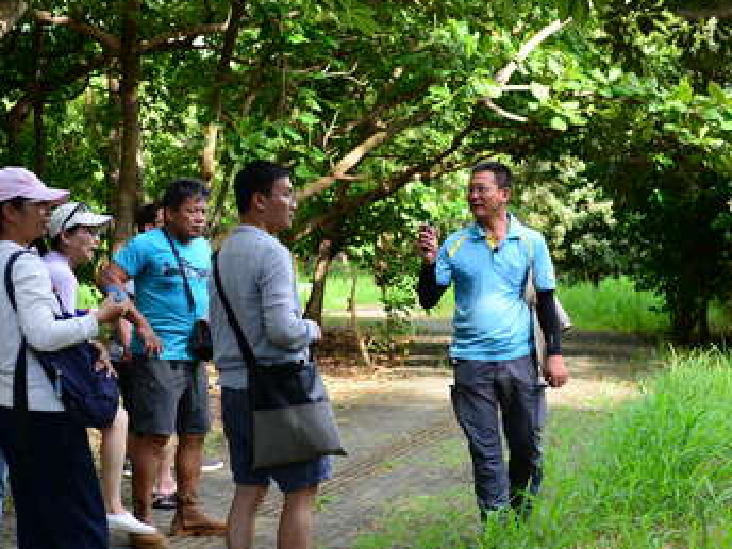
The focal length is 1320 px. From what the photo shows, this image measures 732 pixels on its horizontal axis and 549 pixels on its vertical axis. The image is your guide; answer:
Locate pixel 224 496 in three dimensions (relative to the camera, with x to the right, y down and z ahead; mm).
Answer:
(-978, 1536, 9081)

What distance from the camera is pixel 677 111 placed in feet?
47.2

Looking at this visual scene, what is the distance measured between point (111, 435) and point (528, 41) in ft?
26.3

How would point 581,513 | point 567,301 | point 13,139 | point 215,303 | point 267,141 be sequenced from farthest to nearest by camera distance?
point 567,301, point 13,139, point 267,141, point 581,513, point 215,303

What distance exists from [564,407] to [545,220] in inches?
680

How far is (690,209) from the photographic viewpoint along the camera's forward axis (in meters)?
20.7

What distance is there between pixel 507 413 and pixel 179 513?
2099 millimetres

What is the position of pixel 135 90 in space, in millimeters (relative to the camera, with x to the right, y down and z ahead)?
(-2182, -1740, 12382)

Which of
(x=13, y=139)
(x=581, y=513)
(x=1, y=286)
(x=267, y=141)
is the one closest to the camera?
(x=1, y=286)

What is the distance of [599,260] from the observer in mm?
27970

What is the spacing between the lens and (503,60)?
13646 mm

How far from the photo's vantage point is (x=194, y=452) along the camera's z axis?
7722 millimetres

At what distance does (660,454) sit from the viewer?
25.0 ft

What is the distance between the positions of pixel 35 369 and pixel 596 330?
25163 millimetres

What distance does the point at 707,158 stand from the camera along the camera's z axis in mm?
14971

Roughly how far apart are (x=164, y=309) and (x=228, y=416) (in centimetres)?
209

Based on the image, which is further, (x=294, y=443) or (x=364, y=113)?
(x=364, y=113)

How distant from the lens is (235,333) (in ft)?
18.4

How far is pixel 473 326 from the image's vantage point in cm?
691

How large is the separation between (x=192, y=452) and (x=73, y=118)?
37.7 feet

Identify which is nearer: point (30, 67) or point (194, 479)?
point (194, 479)

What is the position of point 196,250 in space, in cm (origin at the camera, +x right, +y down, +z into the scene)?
(-100, -15, 778)

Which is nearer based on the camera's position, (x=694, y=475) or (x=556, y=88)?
(x=694, y=475)
